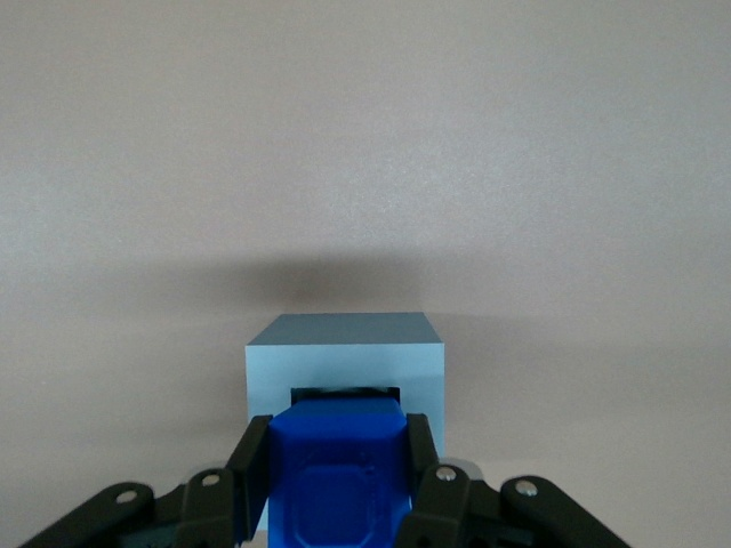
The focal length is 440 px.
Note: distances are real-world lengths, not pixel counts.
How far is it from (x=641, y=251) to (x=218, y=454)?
29.9 centimetres

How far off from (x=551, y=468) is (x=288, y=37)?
1.040ft

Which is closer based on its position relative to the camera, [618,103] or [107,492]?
[107,492]

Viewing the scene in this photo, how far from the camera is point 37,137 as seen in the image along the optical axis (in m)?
0.265

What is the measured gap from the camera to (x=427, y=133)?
0.265 metres

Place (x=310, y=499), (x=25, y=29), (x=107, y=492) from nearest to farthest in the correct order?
(x=107, y=492)
(x=310, y=499)
(x=25, y=29)

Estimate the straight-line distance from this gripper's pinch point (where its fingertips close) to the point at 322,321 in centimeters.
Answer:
10.4

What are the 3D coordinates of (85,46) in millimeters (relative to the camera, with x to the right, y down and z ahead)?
(-170, -137, 260)

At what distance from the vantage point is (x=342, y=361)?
200 millimetres

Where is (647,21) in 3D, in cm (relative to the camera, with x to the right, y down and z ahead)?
(16.4, -15.1, 25.9)

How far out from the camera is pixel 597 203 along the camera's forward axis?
26.9cm

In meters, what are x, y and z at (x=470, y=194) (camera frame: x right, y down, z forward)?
(0.061, -0.049, 0.269)

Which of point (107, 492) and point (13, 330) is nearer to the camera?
point (107, 492)

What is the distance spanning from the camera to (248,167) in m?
0.267

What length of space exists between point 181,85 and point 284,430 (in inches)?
8.74

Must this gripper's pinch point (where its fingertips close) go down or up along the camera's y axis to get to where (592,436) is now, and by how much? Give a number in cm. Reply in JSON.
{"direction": "down", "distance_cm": 5.2}

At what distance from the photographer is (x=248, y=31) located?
0.851 feet

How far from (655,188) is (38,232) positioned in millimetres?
383

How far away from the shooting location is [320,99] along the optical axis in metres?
0.263

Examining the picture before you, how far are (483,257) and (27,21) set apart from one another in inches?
12.05

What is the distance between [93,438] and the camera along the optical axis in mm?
284

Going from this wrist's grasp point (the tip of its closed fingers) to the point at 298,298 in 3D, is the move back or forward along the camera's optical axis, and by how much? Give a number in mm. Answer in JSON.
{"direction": "forward", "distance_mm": 120}

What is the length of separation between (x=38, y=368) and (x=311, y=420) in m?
0.236

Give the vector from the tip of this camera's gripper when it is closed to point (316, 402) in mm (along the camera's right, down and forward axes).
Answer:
(-12, -2, 23)

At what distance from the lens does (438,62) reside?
26.1cm

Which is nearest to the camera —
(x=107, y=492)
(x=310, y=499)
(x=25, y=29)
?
(x=107, y=492)
